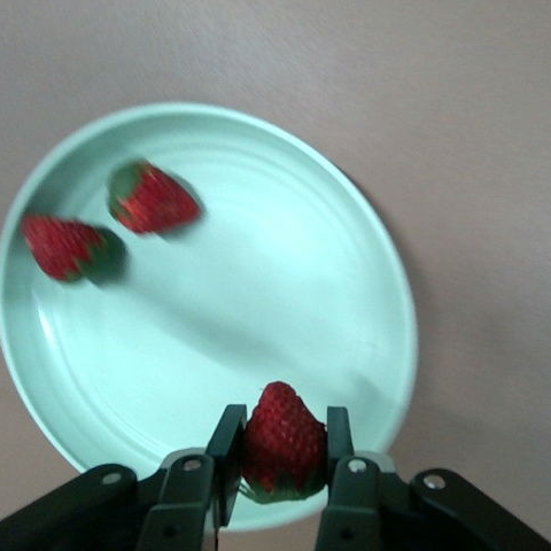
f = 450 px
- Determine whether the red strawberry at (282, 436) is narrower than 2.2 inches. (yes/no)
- Yes
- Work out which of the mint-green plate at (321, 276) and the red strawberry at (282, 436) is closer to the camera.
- The red strawberry
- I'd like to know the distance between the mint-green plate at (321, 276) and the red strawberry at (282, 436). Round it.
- 0.08 metres
